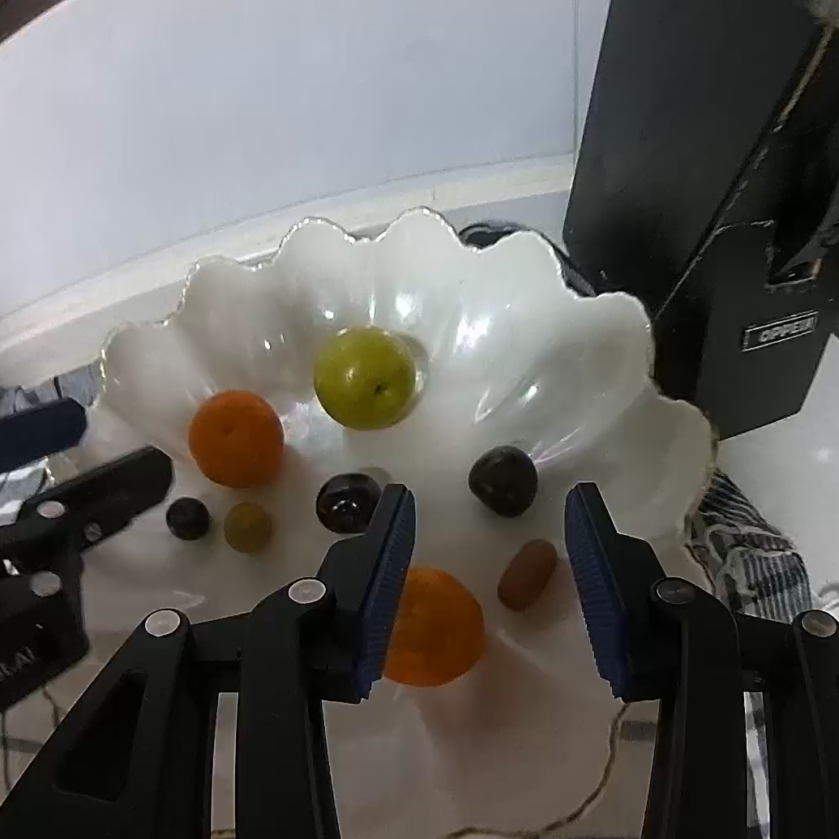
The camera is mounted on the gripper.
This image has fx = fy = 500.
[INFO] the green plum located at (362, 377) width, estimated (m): 0.048
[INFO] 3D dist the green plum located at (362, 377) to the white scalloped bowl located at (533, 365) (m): 0.077
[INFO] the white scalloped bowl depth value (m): 0.229
